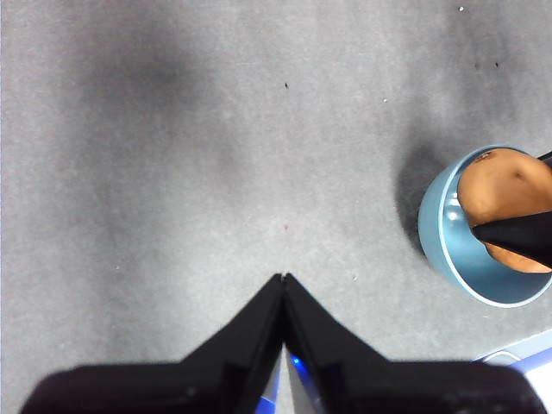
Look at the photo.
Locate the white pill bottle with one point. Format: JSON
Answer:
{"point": null}
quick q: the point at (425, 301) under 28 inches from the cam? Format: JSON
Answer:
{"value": true}
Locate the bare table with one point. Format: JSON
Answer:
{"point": [172, 172]}
